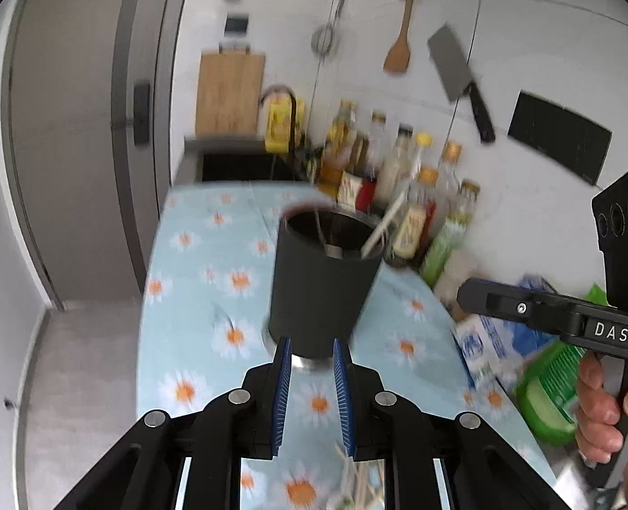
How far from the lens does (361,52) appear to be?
70.1cm

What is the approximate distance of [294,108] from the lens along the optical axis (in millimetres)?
945

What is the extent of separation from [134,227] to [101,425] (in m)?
0.950

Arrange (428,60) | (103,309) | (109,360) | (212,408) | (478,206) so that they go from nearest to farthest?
(212,408)
(478,206)
(428,60)
(109,360)
(103,309)

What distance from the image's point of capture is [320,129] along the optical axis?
3.400ft

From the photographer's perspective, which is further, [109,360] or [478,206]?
[109,360]

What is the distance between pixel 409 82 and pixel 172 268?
2.123ft

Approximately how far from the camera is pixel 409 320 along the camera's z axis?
40.3 centimetres

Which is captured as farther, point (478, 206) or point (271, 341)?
point (478, 206)

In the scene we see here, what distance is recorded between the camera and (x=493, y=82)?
1.119 feet

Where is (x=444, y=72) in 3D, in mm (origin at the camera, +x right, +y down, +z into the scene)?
(263, -380, 429)

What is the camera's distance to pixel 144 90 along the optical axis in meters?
0.813

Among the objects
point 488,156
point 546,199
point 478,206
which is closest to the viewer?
point 546,199

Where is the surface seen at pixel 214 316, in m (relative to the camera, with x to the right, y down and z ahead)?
(-0.133, 0.081, 0.348)

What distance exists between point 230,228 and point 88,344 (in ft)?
4.180

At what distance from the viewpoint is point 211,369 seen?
11.08 inches

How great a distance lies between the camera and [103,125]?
0.818 meters

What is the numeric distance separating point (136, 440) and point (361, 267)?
206 millimetres

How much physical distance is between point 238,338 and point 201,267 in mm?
156

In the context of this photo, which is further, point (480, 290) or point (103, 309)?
point (103, 309)

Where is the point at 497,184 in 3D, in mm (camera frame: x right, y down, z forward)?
(309, -125, 384)

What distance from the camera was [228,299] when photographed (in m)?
0.378

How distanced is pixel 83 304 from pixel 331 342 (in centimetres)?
174.1
